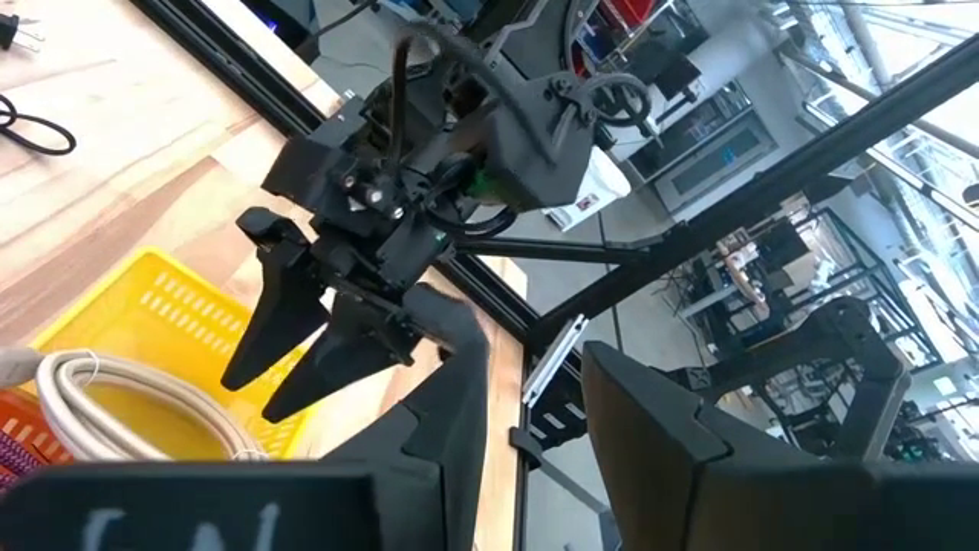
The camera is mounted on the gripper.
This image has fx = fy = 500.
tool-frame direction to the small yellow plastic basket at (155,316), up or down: down
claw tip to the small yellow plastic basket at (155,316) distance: 13.9 in
